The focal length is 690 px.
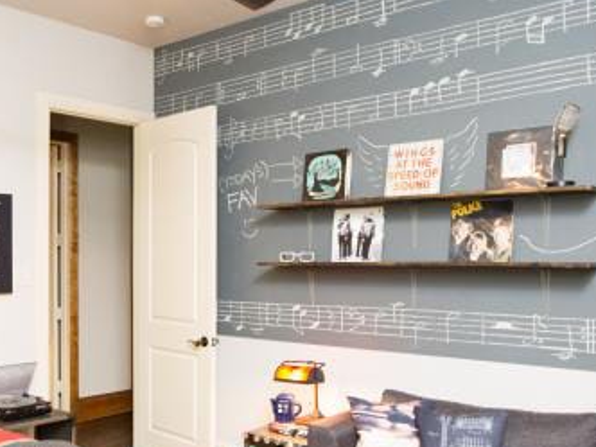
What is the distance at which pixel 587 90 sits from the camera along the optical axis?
3.21 metres

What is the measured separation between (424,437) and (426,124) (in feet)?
5.14

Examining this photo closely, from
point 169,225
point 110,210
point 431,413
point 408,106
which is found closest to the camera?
point 431,413

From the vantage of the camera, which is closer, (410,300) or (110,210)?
(410,300)

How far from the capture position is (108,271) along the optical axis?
5898mm

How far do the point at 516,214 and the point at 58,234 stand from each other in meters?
3.74

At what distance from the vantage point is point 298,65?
13.7ft

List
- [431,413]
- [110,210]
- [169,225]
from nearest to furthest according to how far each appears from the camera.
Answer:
[431,413]
[169,225]
[110,210]

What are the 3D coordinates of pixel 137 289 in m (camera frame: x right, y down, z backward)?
(-1.12, 0.46, -4.61)

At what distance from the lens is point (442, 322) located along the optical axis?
356 centimetres

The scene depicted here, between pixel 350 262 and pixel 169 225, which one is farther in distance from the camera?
pixel 169 225

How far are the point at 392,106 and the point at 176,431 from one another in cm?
240

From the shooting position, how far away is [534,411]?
127 inches

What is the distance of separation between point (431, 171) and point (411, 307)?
71cm

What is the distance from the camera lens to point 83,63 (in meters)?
4.37

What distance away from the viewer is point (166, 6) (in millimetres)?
4093

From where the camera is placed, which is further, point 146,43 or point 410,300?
point 146,43

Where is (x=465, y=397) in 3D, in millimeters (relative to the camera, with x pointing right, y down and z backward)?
(809, 864, -3463)

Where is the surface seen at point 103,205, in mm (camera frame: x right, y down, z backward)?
(-1732, -154, -5899)

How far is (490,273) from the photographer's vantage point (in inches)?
135

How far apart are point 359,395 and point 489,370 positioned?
0.75m

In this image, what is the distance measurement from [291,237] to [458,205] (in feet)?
3.46

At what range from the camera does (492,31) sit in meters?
3.48
